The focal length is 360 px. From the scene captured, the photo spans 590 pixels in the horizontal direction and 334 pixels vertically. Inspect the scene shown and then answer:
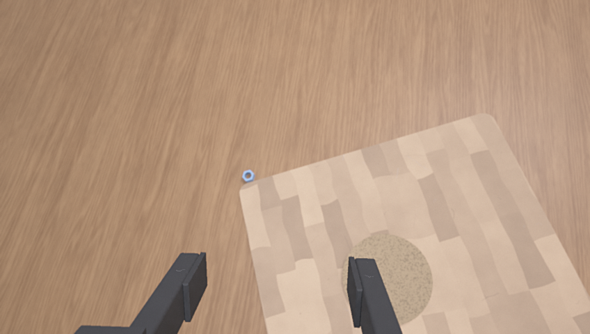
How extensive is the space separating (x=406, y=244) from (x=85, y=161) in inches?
16.90

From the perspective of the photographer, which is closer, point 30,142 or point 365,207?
point 365,207

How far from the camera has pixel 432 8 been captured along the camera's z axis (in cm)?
49.3

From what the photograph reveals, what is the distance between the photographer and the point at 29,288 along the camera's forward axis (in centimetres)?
44.5

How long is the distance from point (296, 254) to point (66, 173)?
1.105 feet

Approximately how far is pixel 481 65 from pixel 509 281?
256mm

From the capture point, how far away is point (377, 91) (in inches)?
18.21

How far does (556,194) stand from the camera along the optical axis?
386mm

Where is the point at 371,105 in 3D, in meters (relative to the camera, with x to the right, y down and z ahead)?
(0.096, -0.077, 0.457)

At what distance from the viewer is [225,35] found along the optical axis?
1.754 feet

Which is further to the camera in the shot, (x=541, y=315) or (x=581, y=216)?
(x=581, y=216)

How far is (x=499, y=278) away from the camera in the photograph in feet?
1.198

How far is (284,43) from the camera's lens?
1.681ft

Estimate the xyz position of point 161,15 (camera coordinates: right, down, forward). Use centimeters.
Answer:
(-20.8, -23.6, 56.9)

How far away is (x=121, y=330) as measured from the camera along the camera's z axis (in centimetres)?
10.3

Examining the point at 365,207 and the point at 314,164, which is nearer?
the point at 365,207

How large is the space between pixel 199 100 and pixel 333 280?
296 millimetres
